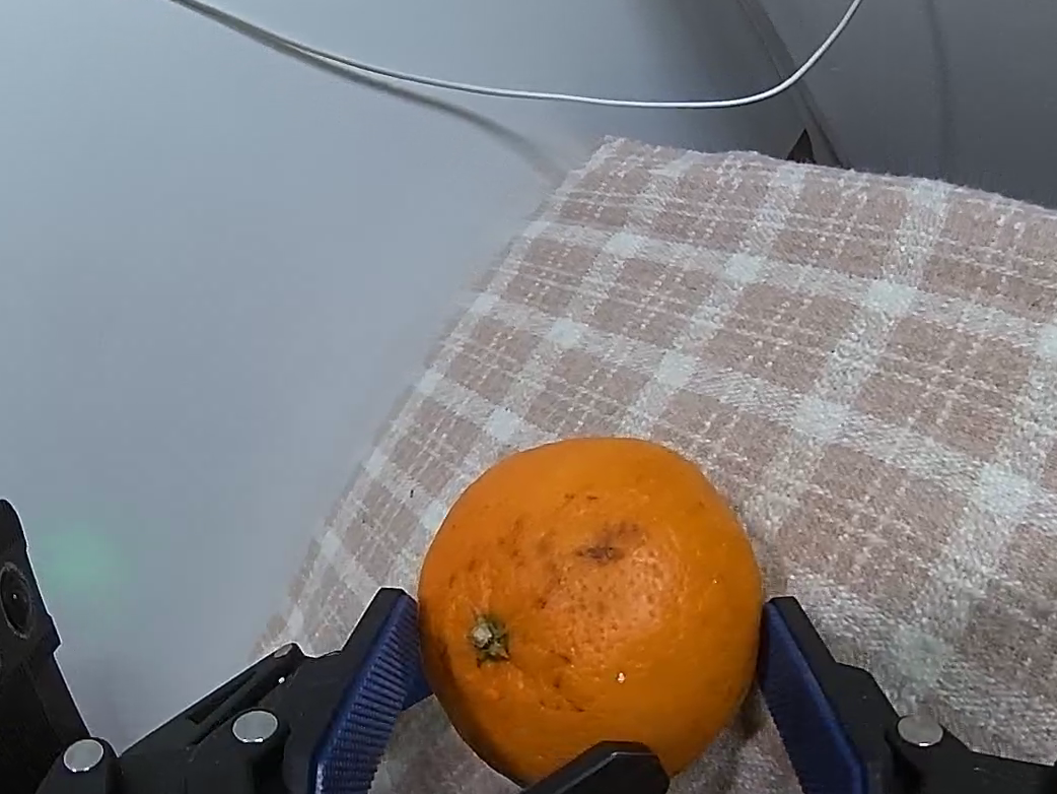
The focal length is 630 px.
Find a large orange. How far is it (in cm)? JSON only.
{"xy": [589, 584], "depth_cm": 9.4}
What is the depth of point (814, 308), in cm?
15.2
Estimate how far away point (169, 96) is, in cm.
15.7
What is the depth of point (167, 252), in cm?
17.8
